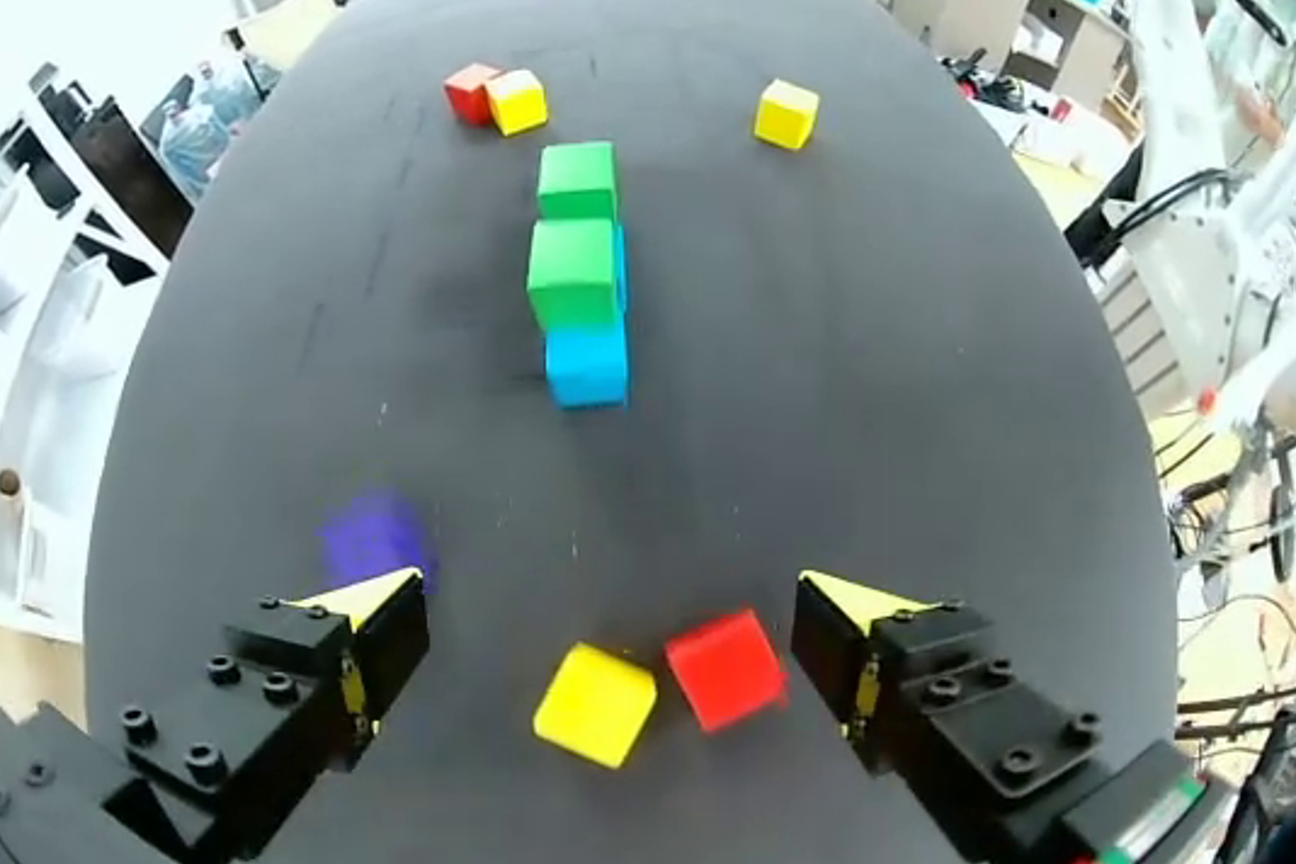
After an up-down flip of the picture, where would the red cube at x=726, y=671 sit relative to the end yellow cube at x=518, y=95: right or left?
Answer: Right.
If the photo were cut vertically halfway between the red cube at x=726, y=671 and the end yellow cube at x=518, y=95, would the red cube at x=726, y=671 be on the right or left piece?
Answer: Right.
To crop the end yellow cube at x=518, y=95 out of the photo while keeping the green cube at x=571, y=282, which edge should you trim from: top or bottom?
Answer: Top.
